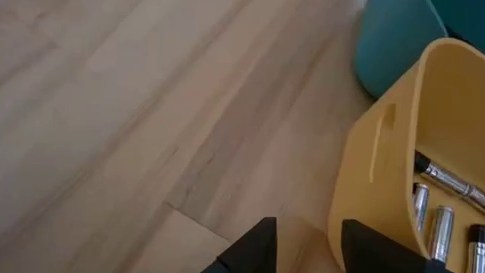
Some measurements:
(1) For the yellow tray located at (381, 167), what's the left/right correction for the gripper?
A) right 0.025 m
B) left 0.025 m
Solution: A
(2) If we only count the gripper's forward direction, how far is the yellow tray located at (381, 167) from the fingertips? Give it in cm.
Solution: 0.9 cm
